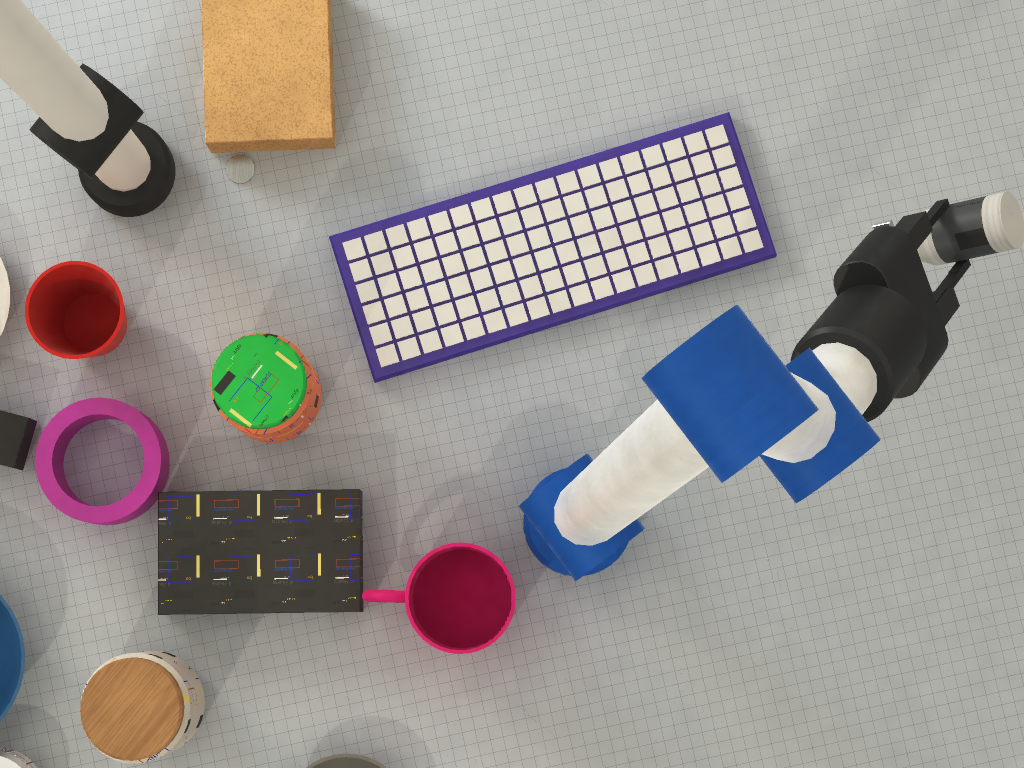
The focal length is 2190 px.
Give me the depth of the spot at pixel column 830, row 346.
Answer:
1.46 m
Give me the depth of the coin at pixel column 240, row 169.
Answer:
1.87 m
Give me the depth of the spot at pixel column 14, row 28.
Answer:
1.42 m
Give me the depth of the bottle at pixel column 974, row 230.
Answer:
1.64 m
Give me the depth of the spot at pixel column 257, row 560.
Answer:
1.80 m
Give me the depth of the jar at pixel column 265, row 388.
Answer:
1.73 m
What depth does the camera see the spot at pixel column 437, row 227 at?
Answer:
1.85 m
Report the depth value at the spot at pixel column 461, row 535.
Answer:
1.84 m
